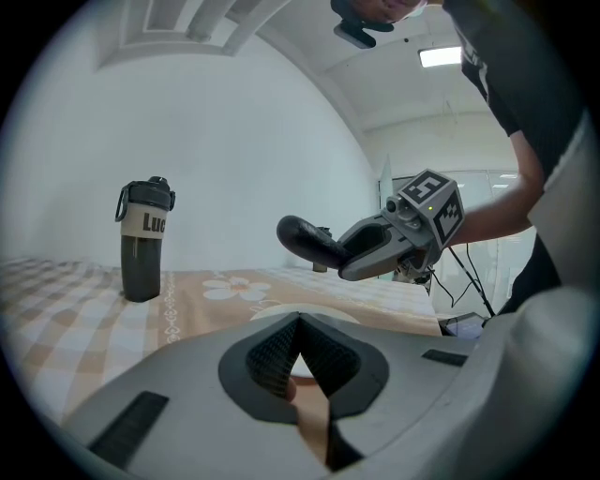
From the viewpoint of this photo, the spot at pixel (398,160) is 82.2 inches away.
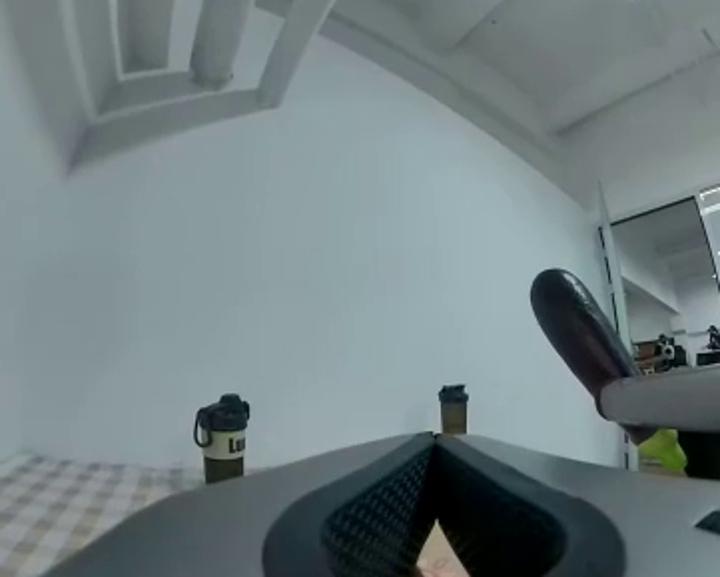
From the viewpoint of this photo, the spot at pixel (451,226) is 48.4 inches away.
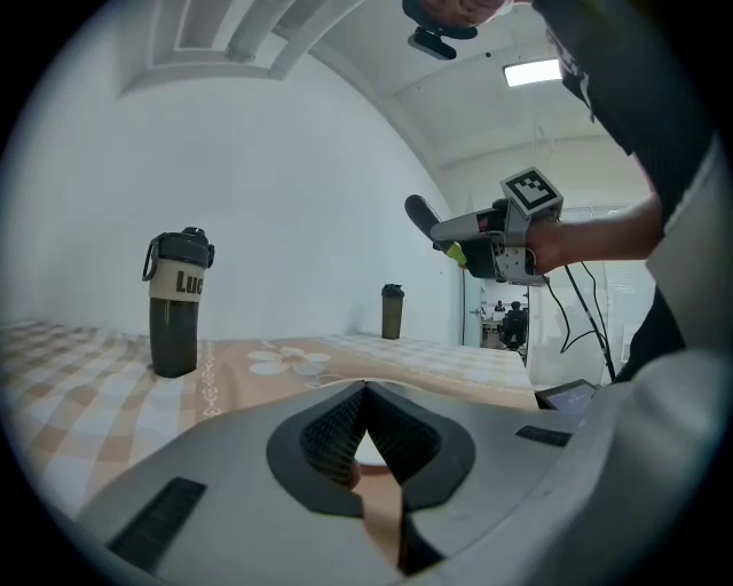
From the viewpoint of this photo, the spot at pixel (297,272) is 21.8 inches away.
